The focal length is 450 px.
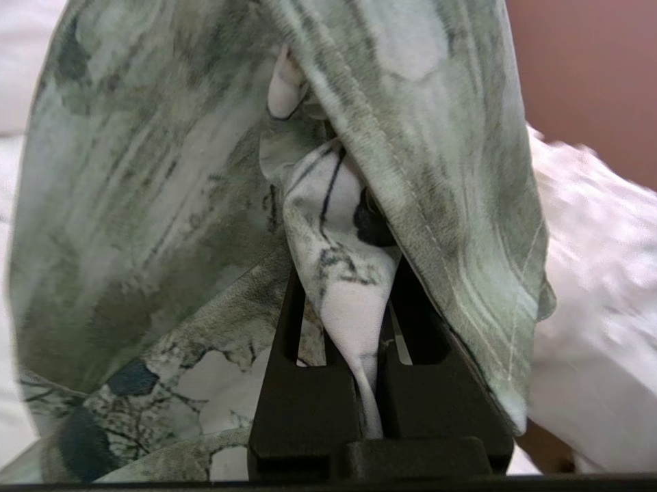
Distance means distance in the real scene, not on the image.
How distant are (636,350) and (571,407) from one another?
0.185 m

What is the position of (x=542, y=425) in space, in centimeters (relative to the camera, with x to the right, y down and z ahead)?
(50.4, 42.6, 106.0)

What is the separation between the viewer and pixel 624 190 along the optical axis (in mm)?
1392

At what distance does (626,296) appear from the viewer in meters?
1.016

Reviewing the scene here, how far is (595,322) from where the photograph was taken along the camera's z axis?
96.7 centimetres

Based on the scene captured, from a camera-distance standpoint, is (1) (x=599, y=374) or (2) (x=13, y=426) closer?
(2) (x=13, y=426)

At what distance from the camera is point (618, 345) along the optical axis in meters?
0.948

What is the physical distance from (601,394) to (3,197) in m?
1.170

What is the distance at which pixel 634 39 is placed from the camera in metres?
1.694

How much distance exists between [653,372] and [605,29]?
55.47 inches

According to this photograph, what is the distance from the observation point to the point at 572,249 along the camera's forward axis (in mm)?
1009

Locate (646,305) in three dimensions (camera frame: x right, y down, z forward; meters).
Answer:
(0.722, 0.137, 1.034)

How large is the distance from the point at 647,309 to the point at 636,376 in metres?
0.196

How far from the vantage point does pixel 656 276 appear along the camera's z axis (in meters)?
1.073

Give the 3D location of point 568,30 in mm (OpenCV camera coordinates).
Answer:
(955, -864, 1810)

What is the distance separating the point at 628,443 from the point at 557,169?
0.652m

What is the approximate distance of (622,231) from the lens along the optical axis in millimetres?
1104

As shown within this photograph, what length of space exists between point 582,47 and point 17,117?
1980mm

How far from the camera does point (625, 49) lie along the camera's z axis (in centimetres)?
173.3
